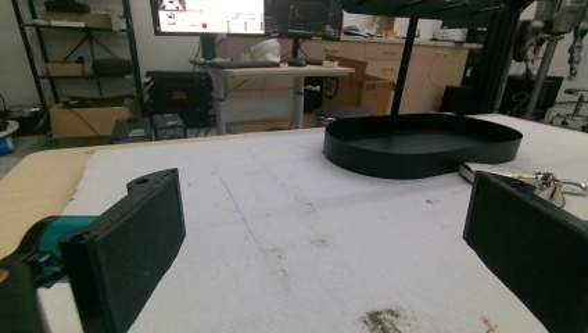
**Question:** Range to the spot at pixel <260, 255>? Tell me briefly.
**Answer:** Estimated at 21.0cm.

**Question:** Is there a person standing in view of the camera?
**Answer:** No, there is not.

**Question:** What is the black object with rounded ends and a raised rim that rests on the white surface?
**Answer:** It is a shallow black tray.

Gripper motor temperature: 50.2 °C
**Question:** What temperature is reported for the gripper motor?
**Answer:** 50.2 °C

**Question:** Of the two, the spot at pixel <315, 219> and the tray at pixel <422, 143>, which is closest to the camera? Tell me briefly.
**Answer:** Going with the spot at pixel <315, 219>.

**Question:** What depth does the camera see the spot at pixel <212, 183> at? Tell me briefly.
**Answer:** Estimated at 31.9cm.

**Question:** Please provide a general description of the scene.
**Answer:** The view shows a cluttered indoor workspace, with two dark gripper fingers in the foreground above a white surface marked by dark smudges. A black tray with rounded ends and a few metallic items rest on the surface. Behind it are shelves, cardboard boxes, a desk, cabinets and lit display screens.

